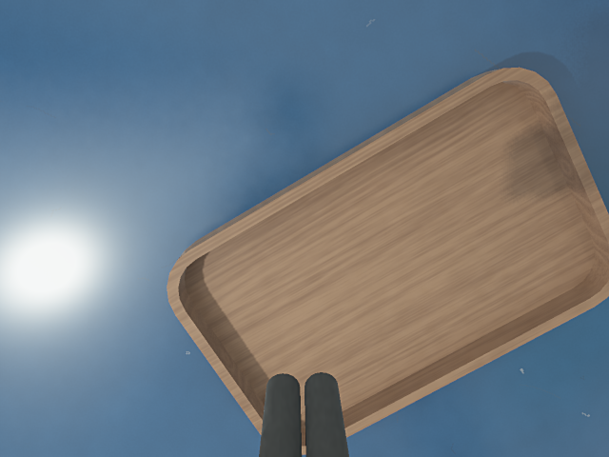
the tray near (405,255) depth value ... 22.1 cm
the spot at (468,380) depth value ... 24.1 cm
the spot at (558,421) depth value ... 24.8 cm
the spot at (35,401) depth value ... 23.5 cm
